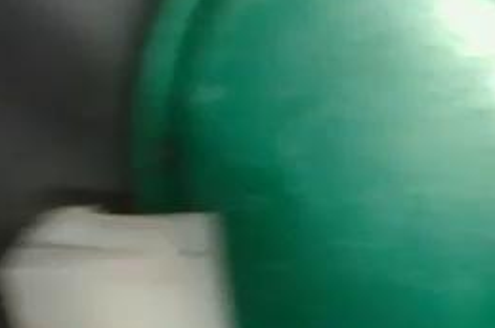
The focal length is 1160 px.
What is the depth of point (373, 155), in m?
0.150
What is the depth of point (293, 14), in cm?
14.3
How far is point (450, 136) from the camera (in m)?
0.151
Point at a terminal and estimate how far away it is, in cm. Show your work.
Position in the image: (115, 313)
Edge pixels: (5, 310), (232, 319)
Apparent size = sqrt((232 - 5)^2 + (319 - 310)^2) = 227 px
Real size ≈ 3.0 cm
Distance from the camera = focal length * real size / apparent size = 1160 * 3.0 / 227 = 15.3 cm
